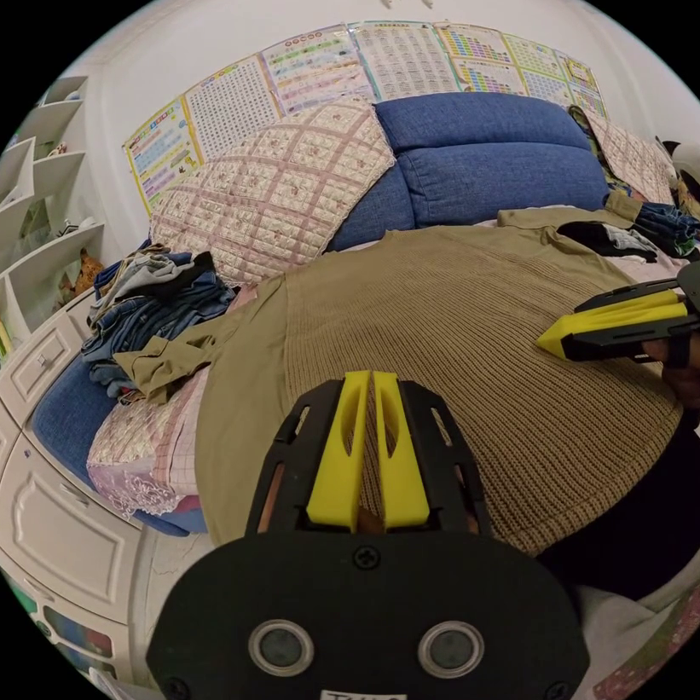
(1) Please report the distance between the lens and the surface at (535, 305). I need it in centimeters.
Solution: about 42.0 cm
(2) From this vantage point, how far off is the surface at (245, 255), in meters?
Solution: about 1.299 m
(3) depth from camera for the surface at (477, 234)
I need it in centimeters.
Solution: about 92.0 cm
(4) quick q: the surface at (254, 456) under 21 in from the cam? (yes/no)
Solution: yes
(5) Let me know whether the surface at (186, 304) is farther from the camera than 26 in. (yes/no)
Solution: yes
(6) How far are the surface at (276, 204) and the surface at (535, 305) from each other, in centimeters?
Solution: about 133.1 cm
